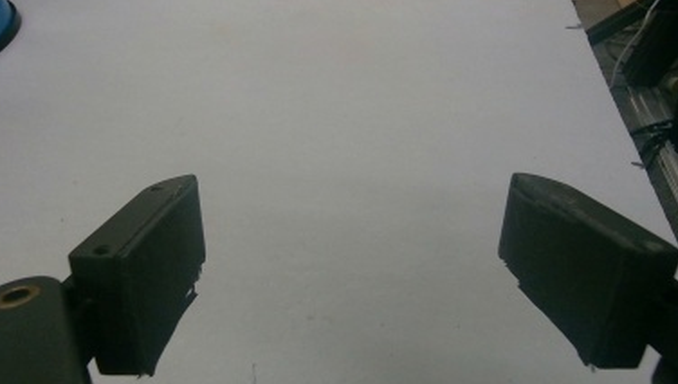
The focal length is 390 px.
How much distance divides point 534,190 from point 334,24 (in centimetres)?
24.2

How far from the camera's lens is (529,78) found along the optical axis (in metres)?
0.245

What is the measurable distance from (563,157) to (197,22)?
26.9cm

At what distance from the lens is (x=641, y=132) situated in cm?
113.0

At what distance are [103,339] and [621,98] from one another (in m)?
1.531

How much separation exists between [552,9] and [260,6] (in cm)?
21.8

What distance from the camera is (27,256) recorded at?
0.180 metres

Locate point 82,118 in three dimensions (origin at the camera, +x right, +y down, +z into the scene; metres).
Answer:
(-0.161, -0.046, 0.239)

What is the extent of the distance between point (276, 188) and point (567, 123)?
0.535ft

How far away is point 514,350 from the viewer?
0.149 m

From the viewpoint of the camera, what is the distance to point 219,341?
0.155 m

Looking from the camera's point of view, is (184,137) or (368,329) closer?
(368,329)

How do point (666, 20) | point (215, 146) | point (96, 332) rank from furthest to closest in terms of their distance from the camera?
point (666, 20) → point (215, 146) → point (96, 332)

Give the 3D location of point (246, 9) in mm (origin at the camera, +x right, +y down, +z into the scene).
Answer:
(-73, -143, 308)

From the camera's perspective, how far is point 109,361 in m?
0.070

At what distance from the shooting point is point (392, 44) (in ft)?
0.894

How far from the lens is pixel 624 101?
4.057ft

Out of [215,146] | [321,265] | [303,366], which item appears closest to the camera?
[303,366]

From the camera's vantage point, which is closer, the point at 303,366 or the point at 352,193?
the point at 303,366

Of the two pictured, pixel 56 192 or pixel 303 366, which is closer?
pixel 303 366

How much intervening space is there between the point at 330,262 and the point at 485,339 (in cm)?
6.9

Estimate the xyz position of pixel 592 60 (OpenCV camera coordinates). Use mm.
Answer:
(160, -83, 254)

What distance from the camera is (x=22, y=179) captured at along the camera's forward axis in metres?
0.210
